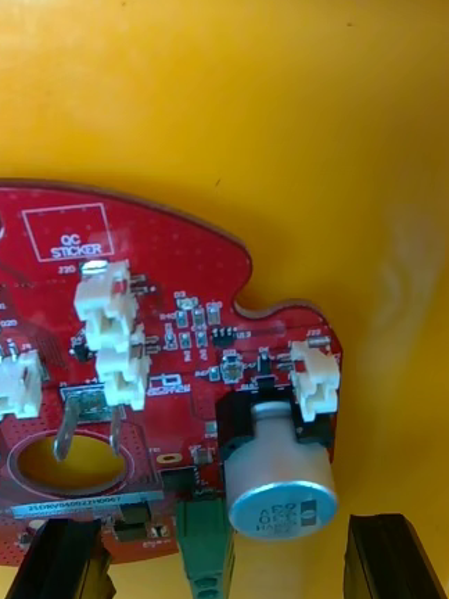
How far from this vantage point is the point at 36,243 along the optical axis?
0.07 metres

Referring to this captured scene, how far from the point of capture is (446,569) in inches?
5.08

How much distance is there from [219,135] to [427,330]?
49mm

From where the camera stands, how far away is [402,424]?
0.340 feet

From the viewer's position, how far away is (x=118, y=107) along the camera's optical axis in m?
0.07

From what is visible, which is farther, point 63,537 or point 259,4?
point 63,537

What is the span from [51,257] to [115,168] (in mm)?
16

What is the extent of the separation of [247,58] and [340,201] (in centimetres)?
2.4

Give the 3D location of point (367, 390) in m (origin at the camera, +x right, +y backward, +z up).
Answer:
(0.026, -0.099, -0.016)

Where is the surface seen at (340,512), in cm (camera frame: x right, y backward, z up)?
(2.4, -11.6, -4.5)

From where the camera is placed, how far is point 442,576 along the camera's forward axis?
0.13 m

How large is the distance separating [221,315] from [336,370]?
1.8cm

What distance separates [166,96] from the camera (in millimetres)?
70

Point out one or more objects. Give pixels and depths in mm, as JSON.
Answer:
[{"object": "red board", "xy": [183, 362], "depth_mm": 81}]

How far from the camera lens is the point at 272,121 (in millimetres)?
73

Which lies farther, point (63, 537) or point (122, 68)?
point (63, 537)

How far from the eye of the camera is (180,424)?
9.1cm

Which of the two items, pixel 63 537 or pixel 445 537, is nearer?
pixel 63 537
